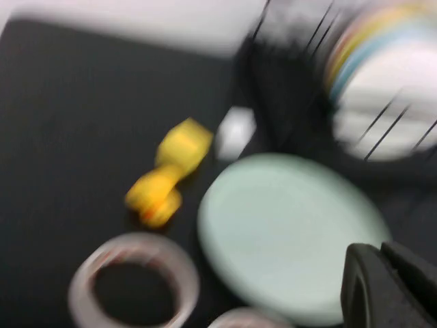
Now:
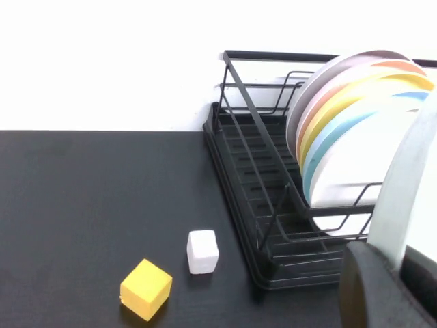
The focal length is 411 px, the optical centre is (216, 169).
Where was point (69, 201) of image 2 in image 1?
[122, 85]
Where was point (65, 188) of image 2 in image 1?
[120, 75]
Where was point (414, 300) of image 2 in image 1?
on the gripper
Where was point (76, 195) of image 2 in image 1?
[129, 82]
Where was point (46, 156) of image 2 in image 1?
[105, 46]
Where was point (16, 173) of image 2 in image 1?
[77, 53]
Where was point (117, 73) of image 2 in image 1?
out of view
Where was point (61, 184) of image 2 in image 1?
[117, 71]
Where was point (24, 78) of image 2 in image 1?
out of view
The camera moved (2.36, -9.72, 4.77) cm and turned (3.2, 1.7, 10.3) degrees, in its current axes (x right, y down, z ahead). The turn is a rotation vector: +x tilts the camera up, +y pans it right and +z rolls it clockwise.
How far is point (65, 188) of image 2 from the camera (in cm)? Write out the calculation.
Match in image 1: (120, 75)
Lens distortion: small
With the camera's turn undone = (120, 75) rotated by (-3.2, -1.7, -10.3) degrees = (95, 118)
Shift in y = 118 − 188 = -70 px
Pixels from centre = 118 − 169 = -51 px
Depth = (focal length × move down − pixels from centre × move ahead) ÷ shift = (411 × (-9.72) − (-51) × 4.77) ÷ (-70) = (-3994.92 − (-243.27)) ÷ (-70) = -3751.65 ÷ (-70) = 53.6 cm
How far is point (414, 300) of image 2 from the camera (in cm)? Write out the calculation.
Match in image 1: it moves with the camera, so can't triangulate
Depth by eye ≈ 8.2 cm
